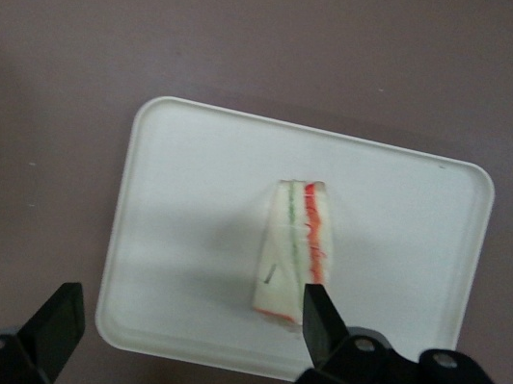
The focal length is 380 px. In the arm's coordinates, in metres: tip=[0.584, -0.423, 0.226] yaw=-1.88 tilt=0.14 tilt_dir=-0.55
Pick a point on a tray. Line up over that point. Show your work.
Tray: at (193, 221)
Spot straight below the gripper: (204, 212)
Gap right in the picture ≈ -0.012 m
Gap up in the picture ≈ -0.010 m
Picture right, in the arm's axes = (cos(yaw), sin(yaw)) = (cos(-1.88), sin(-1.88)) = (-0.304, -0.953)
Picture up, in the arm's axes = (-sin(yaw), cos(yaw)) = (0.953, -0.304)
Move = gap right · picture right + gap up · picture up = -0.012 · (-0.304, -0.953) + (-0.010) · (0.953, -0.304) = (-0.006, 0.014) m
Goal = tip + move = (0.584, -0.423) + (-0.006, 0.014) = (0.578, -0.409) m
Distance to move = √((-0.006)² + 0.014²) = 0.015 m
Lined up before the move (within 0.02 m)? 0.015 < 0.02, so yes
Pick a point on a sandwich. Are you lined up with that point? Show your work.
Sandwich: at (294, 255)
Spot straight below the gripper: (204, 212)
Gap right in the picture ≈ 0.086 m
Gap up in the picture ≈ -0.039 m
Picture right, in the arm's axes = (cos(yaw), sin(yaw)) = (cos(-1.88), sin(-1.88)) = (-0.304, -0.953)
Picture up, in the arm's axes = (-sin(yaw), cos(yaw)) = (0.953, -0.304)
Move = gap right · picture right + gap up · picture up = 0.086 · (-0.304, -0.953) + (-0.039) · (0.953, -0.304) = (-0.063, -0.070) m
Goal = tip + move = (0.584, -0.423) + (-0.063, -0.070) = (0.521, -0.493) m
Distance to move = √((-0.063)² + (-0.070)²) = 0.094 m
Lined up (within 0.02 m)? 0.094 ≥ 0.02, so no
